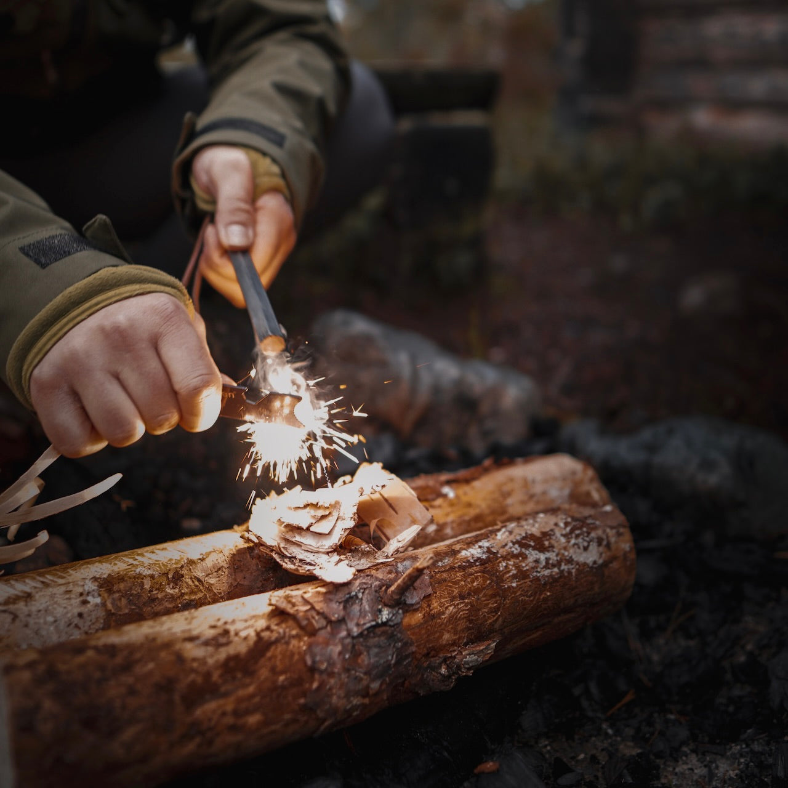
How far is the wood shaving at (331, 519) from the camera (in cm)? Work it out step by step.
Opposite edges: (251, 540), (411, 488)
Actual size ≈ 9.4 cm
Size in the image = sqrt((411 - 251)^2 + (540 - 488)^2) = 168 px
Focal length ≈ 1270 px
Depth = focal length * actual size / size in the image = 1270 * 9.4 / 168 = 71.1 cm
